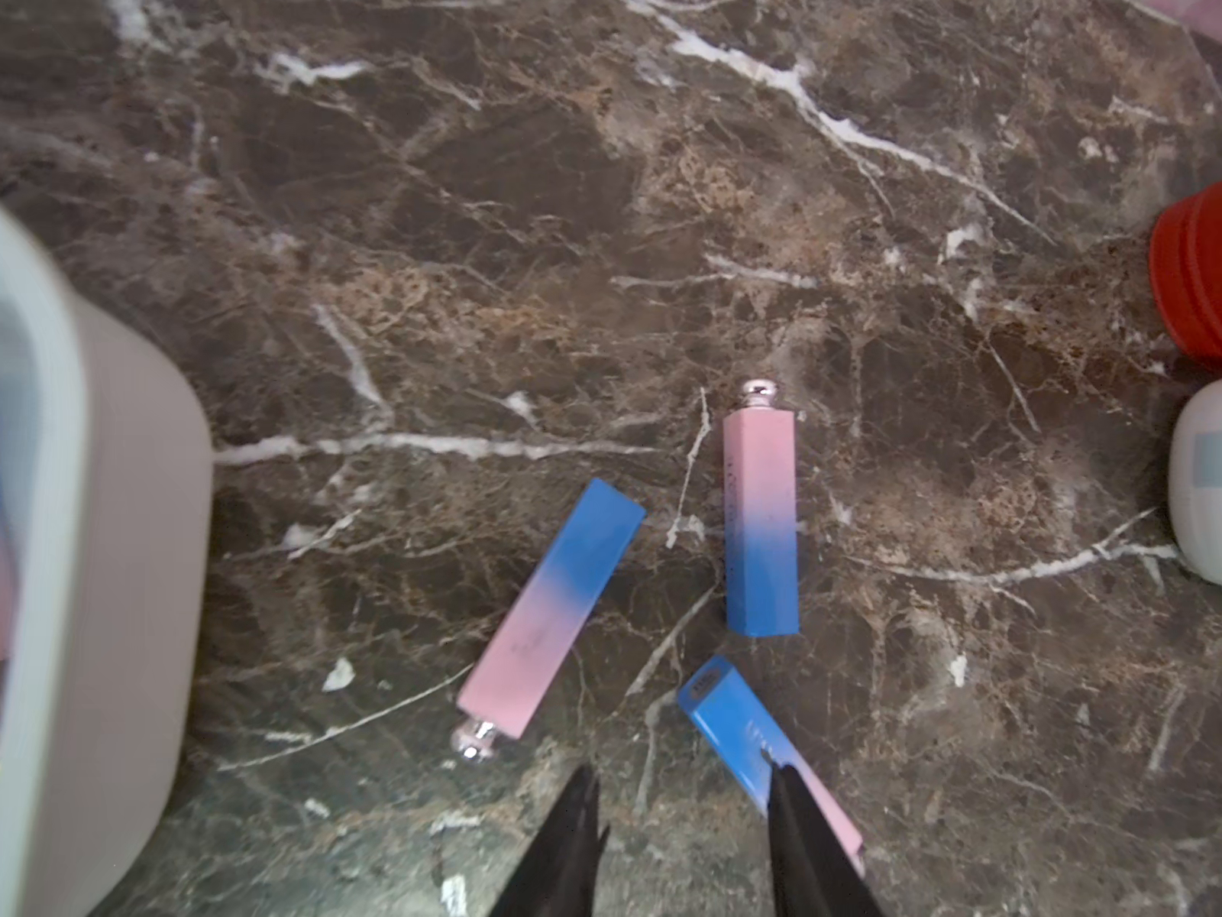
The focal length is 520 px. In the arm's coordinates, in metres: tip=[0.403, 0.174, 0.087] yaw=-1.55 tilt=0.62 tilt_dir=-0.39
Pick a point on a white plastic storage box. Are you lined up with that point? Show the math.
White plastic storage box: at (94, 415)
Going straight down, the gripper lands at: (620, 647)
Gap right in the picture: about -0.100 m
Gap up in the picture: about 0.055 m
Picture right, in the arm's axes = (cos(yaw), sin(yaw)) = (cos(-1.55), sin(-1.55)) = (0.021, -1.000)
Picture up, in the arm's axes = (-sin(yaw), cos(yaw)) = (1.000, 0.021)
Move = gap right * picture right + gap up * picture up = -0.100 * (0.021, -1.000) + 0.055 * (1.000, 0.021) = (0.053, 0.101) m
Goal = tip + move = (0.403, 0.174) + (0.053, 0.101) = (0.456, 0.275) m
Length of the move = sqrt(0.053^2 + 0.101^2) = 0.114 m
Lined up (within 0.02 m)? 0.114 >= 0.02, so no
